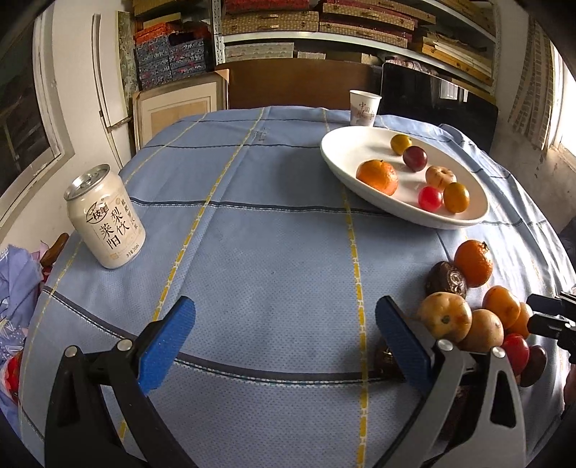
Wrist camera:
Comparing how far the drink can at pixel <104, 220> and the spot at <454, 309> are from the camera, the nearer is the spot at <454, 309>.
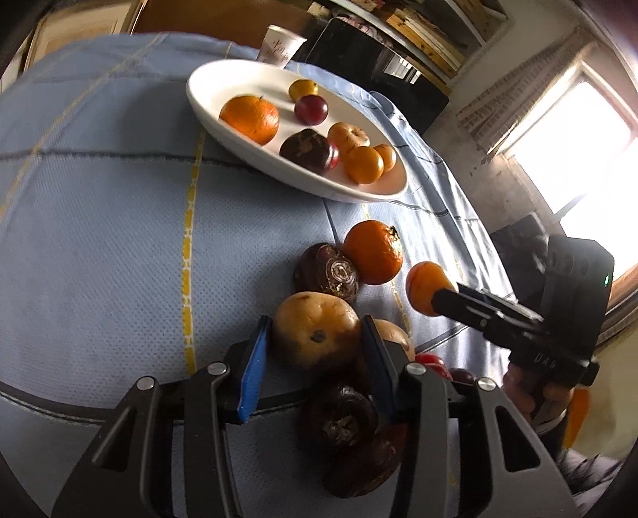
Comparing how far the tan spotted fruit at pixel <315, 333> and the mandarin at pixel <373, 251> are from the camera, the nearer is the tan spotted fruit.
